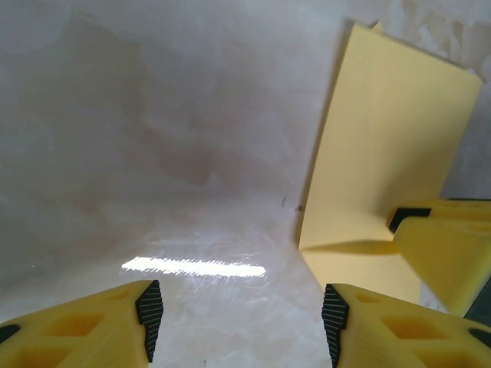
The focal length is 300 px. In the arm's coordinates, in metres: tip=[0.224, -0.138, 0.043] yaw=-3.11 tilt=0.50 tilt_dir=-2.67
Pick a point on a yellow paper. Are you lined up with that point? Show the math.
Yellow paper: at (401, 106)
Going straight down, the gripper lands at: (207, 253)
Offset right in the picture ~ 0.100 m
Offset up in the picture ~ 0.058 m
Picture right, in the arm's axes = (cos(yaw), sin(yaw)) = (cos(-3.11), sin(-3.11)) = (-1.000, -0.032)
Picture up, in the arm's axes = (-sin(yaw), cos(yaw)) = (0.032, -1.000)
Move = offset right * picture right + offset up * picture up = 0.100 * (-1.000, -0.032) + 0.058 * (0.032, -1.000) = (-0.098, -0.061) m
New position = tip + move = (0.224, -0.138) + (-0.098, -0.061) = (0.126, -0.199) m
Distance to move = sqrt((-0.098)**2 + (-0.061)**2) = 0.115 m
Lined up (within 0.02 m)? 0.115 >= 0.02, so no
